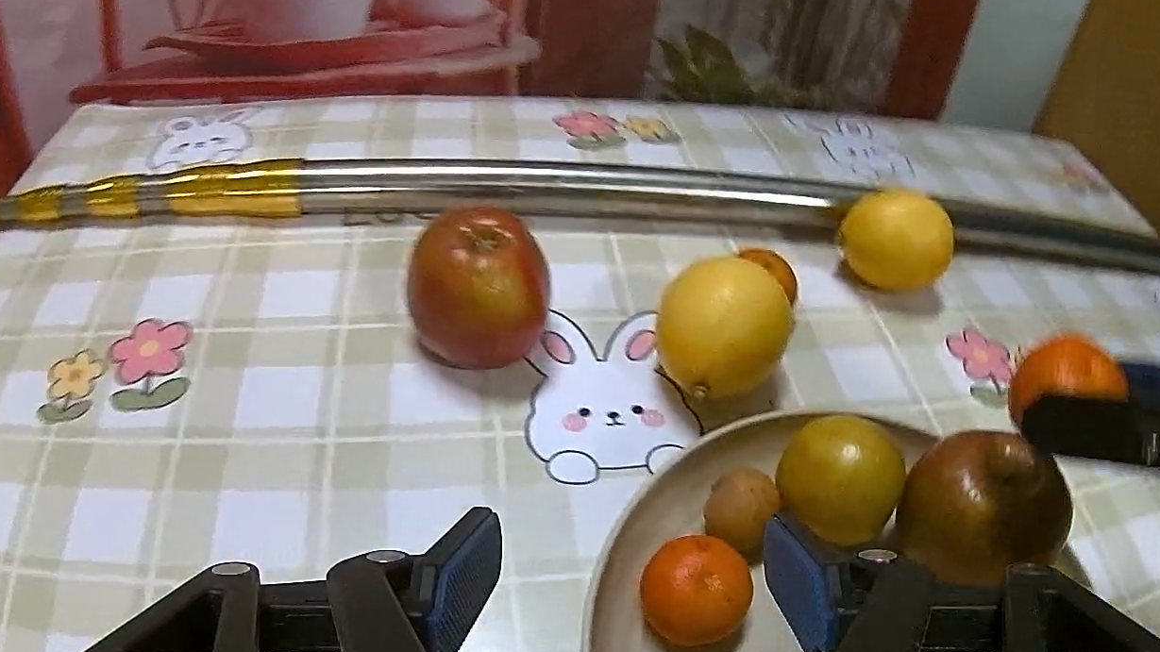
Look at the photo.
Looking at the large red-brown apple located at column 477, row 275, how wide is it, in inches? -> 2.2 in
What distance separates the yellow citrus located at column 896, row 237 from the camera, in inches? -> 13.4 in
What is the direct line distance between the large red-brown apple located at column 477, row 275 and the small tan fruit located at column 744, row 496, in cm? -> 12.5 cm
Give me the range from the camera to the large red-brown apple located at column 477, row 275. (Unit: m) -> 0.257 m
